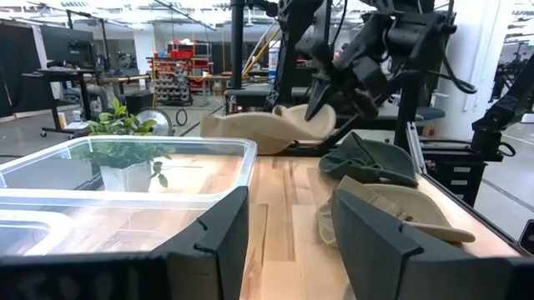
sideways move needed to align with the khaki hat at <399, 200>?
Right by 19.3 centimetres.
how far away is the khaki hat at <399, 200> from the camera in this shot
Approx. 42.4 centimetres.
